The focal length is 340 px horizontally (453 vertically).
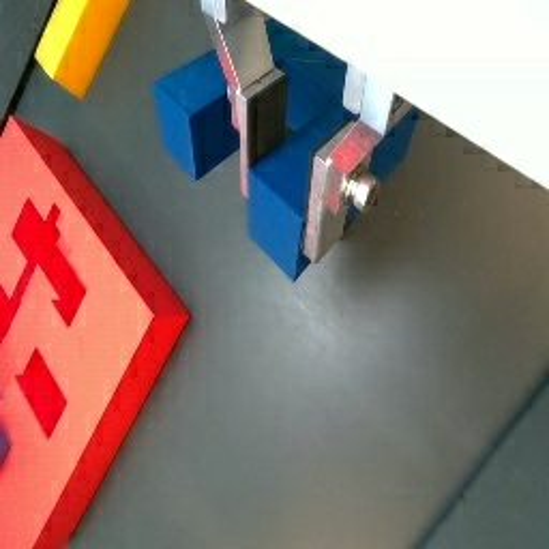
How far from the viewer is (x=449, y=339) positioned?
9.11 inches

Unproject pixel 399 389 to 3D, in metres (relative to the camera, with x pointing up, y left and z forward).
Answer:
(-0.061, -0.095, 0.240)

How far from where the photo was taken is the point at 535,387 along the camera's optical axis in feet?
0.698

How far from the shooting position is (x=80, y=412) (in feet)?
0.898

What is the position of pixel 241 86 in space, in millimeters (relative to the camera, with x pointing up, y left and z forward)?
(57, 11, 133)

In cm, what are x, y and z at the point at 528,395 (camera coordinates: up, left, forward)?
(-5.7, -16.8, 21.4)

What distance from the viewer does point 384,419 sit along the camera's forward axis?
243 mm

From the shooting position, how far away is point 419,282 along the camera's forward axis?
0.240 metres

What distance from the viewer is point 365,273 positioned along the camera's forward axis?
0.832 feet

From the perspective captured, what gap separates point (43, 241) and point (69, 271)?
3.4 centimetres

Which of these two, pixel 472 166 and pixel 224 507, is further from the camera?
pixel 224 507

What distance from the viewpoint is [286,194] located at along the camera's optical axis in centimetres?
14.3

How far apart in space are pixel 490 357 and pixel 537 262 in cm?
5.5

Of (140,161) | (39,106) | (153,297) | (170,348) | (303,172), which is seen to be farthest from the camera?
(39,106)

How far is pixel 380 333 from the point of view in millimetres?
247

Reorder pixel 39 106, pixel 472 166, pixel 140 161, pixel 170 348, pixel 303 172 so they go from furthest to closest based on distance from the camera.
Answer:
pixel 39 106
pixel 140 161
pixel 170 348
pixel 472 166
pixel 303 172

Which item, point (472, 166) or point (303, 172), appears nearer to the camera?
point (303, 172)

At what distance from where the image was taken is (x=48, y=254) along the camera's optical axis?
325 millimetres

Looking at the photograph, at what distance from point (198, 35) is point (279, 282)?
0.646 ft

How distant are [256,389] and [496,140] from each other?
0.782 ft

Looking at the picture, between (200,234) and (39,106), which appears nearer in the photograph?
(200,234)

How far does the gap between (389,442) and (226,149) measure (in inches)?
7.44

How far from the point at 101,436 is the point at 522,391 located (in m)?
0.317
